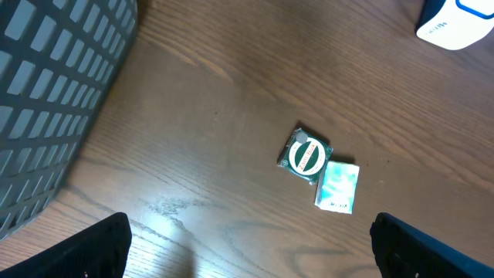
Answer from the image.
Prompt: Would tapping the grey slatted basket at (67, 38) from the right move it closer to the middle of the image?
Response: no

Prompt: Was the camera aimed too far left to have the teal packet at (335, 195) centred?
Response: yes

